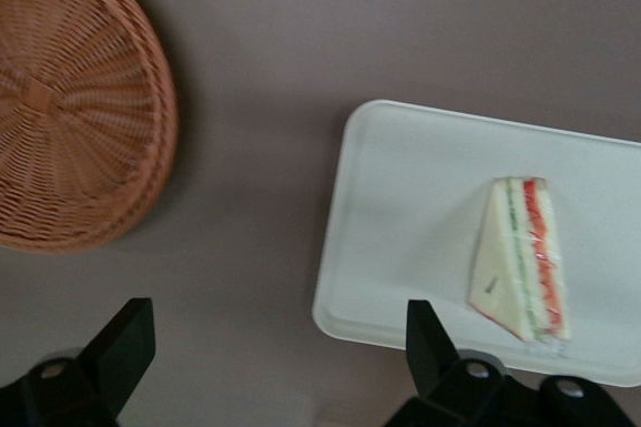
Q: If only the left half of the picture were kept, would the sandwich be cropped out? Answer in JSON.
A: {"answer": "yes"}
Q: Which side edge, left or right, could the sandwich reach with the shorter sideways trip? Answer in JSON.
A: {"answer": "right"}
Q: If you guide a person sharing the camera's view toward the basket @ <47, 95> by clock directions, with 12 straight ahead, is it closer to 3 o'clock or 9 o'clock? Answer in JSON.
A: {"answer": "9 o'clock"}
